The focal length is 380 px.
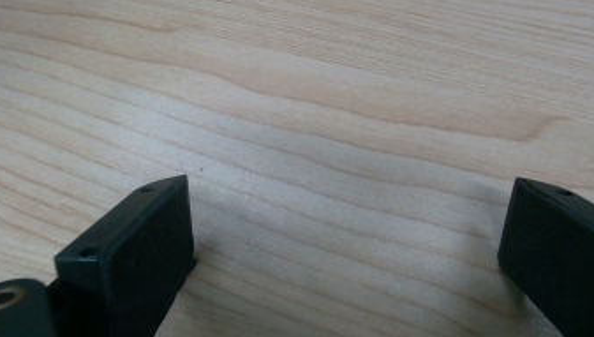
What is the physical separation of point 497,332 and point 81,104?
138mm

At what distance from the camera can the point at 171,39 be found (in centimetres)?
14.0

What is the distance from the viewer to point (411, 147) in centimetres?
11.5

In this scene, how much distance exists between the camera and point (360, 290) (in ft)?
0.31

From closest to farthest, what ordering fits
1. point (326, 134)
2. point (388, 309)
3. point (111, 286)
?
1. point (111, 286)
2. point (388, 309)
3. point (326, 134)

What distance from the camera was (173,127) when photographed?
12.1 cm

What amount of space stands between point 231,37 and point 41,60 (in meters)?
0.07

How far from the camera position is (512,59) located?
131mm

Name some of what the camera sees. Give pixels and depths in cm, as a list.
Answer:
- table (332,103): 12.4 cm

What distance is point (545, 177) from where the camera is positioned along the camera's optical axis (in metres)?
0.11

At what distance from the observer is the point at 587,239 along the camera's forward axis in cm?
6.4

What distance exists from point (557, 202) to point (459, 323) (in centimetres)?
3.7

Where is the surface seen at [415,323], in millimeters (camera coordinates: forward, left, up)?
(90, -29, -37)

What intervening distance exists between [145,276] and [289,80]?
83 millimetres

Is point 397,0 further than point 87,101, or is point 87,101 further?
point 397,0

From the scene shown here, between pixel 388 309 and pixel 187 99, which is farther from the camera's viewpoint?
pixel 187 99

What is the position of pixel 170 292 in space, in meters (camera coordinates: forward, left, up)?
(0.078, 0.026, -0.025)

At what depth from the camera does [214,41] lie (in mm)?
140
